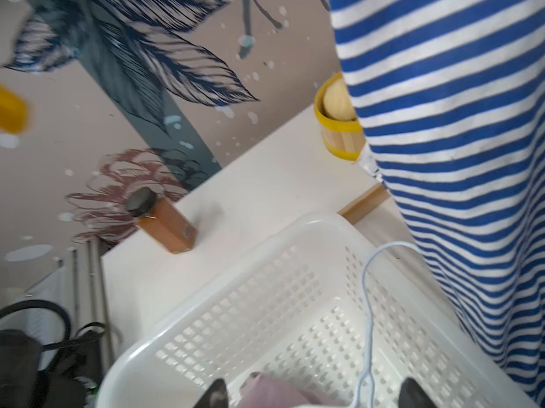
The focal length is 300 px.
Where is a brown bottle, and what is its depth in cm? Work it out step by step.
Location: (161, 224)
Endpoints: (149, 235), (173, 206)
Span in the image = √((173 − 149)² + (235 − 206)²) = 38 px
Real span ≈ 5.3 cm
Depth = focal length × real span ÷ span in the image = 300 × 5.3 ÷ 38 = 41.8 cm
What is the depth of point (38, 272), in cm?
56.7
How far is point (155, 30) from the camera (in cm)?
47.5
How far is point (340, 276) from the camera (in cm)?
32.2
